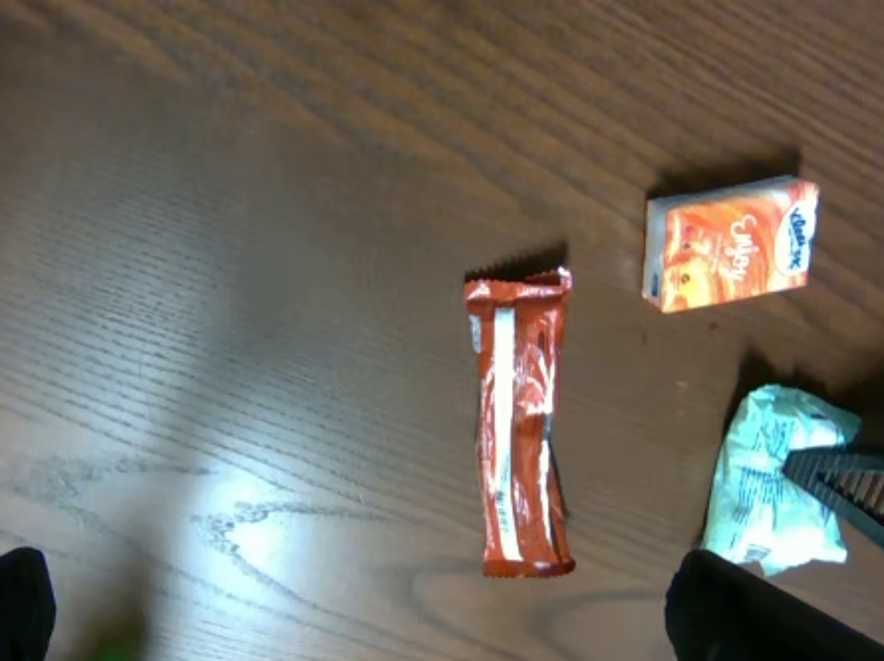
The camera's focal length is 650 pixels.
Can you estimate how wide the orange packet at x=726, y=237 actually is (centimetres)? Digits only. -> 5.2
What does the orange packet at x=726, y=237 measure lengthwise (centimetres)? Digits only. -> 7.5
